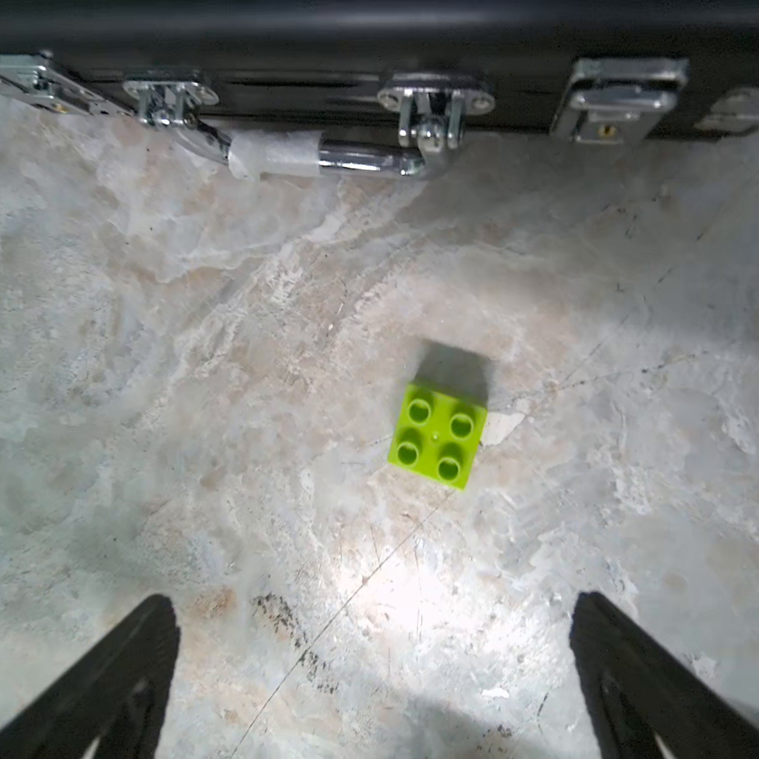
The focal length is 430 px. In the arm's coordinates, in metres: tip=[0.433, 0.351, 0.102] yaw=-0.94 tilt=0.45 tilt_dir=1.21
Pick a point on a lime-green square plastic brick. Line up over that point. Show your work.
Lime-green square plastic brick: at (439, 428)
Going straight down, the gripper lands at: (424, 480)
Error right in the image ≈ 0.007 m
Error up in the image ≈ 0.025 m
Image right, in the arm's axes = (cos(yaw), sin(yaw)) = (cos(-0.94), sin(-0.94)) = (0.590, -0.808)
Image up, in the arm's axes = (-sin(yaw), cos(yaw)) = (0.808, 0.590)
Move = error right * image right + error up * image up = 0.007 * (0.590, -0.808) + 0.025 * (0.808, 0.590) = (0.024, 0.009) m
Goal = tip + move = (0.433, 0.351) + (0.024, 0.009) = (0.457, 0.360) m
Length of the move = sqrt(0.024^2 + 0.009^2) = 0.026 m
Lined up already (within 0.02 m)? 0.026 >= 0.02, so no
